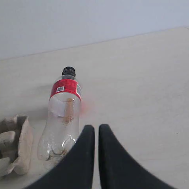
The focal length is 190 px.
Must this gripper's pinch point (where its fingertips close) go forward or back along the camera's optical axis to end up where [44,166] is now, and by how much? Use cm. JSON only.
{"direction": "forward", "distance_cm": 19.2}

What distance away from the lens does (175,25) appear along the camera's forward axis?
0.650 metres

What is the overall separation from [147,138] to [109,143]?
249 mm

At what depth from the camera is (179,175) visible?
0.267m

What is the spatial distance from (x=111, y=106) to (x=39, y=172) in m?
0.176

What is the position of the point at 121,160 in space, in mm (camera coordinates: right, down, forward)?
(11, 26, 78)

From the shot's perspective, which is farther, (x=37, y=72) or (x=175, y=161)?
(x=37, y=72)

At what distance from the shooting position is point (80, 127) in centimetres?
36.3

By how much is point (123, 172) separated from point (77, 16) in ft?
1.949

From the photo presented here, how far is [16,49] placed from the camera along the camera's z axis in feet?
2.111

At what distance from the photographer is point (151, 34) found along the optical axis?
2.117ft

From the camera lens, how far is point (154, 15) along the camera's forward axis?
620 mm

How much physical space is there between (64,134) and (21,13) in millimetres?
415

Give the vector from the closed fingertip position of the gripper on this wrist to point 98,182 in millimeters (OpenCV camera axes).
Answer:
(4, 97, 159)

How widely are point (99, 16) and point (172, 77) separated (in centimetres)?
30.9

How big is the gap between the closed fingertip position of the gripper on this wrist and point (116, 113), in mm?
260

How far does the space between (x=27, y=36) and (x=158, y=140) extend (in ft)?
1.672

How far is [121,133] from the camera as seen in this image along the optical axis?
0.337 metres

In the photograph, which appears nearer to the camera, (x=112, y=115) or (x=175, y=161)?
(x=175, y=161)

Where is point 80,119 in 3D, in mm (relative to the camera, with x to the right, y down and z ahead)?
(-26, 48, 380)

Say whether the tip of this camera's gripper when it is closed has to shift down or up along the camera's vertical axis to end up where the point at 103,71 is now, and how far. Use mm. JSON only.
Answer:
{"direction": "up", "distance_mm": 86}

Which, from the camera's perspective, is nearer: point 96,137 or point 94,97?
point 96,137

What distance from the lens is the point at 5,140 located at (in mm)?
301

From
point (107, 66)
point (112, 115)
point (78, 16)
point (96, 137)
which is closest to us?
point (96, 137)

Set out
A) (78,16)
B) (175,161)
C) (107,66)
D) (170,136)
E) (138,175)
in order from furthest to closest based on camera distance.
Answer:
1. (78,16)
2. (107,66)
3. (170,136)
4. (175,161)
5. (138,175)

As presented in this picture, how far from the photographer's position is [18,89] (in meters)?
0.497

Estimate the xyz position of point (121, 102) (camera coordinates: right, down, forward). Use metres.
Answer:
(0.056, 0.016, 0.400)
